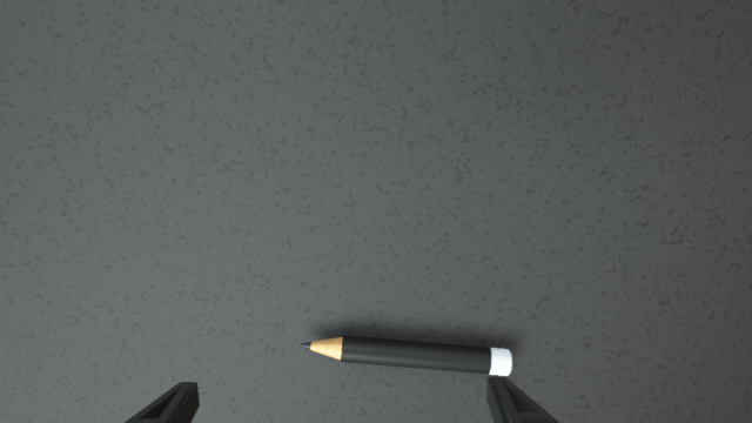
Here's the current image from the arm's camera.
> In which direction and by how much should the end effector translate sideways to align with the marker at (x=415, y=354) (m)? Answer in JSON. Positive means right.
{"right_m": 0.030}
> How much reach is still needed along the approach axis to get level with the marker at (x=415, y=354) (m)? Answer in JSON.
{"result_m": 0.116}
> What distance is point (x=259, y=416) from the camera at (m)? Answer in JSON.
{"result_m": 0.313}
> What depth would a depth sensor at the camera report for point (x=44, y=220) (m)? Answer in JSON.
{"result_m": 0.284}
